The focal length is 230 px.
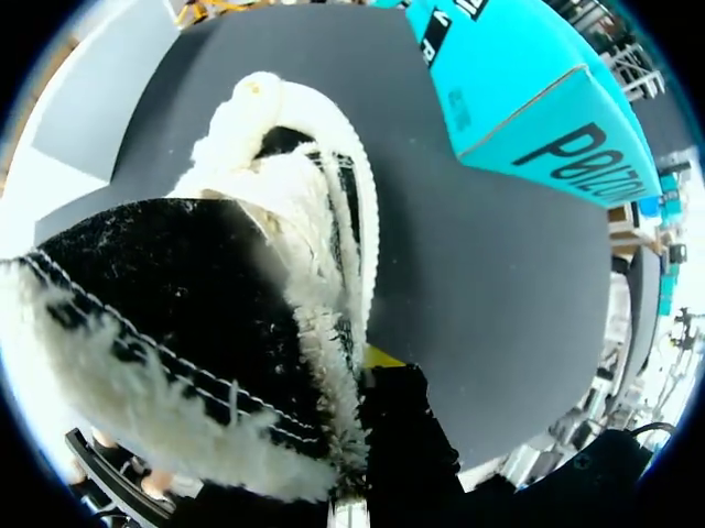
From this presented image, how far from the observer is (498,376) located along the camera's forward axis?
0.188m

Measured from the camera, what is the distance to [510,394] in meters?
0.191

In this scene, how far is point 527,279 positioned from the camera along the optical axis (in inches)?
7.64

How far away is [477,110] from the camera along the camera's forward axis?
139 millimetres

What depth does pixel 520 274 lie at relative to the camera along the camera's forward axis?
193 millimetres

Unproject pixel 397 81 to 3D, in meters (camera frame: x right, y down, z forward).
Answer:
(0.044, -0.181, 0.182)

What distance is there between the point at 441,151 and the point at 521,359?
23.5cm

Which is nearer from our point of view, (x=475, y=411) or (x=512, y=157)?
(x=512, y=157)

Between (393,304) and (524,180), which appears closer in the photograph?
(393,304)

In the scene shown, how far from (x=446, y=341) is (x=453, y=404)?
0.072 meters

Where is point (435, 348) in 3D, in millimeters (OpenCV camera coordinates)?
(69, 73, 179)

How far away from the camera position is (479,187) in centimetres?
18.8

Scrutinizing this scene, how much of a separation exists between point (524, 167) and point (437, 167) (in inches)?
3.78

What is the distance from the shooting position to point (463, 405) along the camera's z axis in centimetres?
18.2

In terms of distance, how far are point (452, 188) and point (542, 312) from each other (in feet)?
0.588

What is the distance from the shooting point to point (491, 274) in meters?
0.187

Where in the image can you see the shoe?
(277, 286)

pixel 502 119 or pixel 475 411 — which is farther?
pixel 475 411
